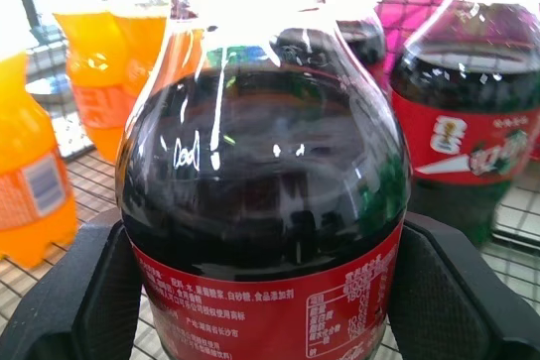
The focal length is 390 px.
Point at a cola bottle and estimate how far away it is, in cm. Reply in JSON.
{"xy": [256, 286], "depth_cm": 6.0}
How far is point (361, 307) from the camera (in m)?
0.07
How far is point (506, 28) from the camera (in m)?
0.14
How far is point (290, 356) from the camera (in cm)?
6.7
